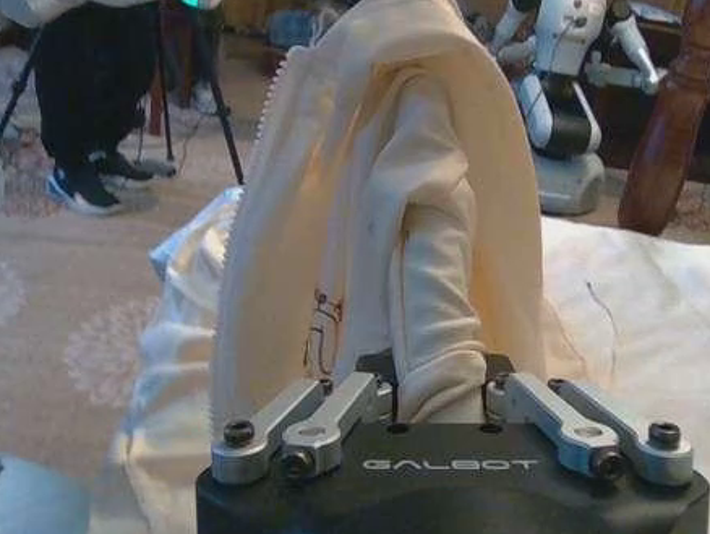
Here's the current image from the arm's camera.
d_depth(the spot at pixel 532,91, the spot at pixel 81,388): 1.27 metres
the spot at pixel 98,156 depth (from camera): 2.22 metres
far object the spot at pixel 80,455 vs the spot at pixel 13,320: the spot at pixel 13,320
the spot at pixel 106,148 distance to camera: 2.22 metres
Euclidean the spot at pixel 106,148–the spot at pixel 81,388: 1.10 metres
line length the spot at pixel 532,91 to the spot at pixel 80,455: 2.21 metres
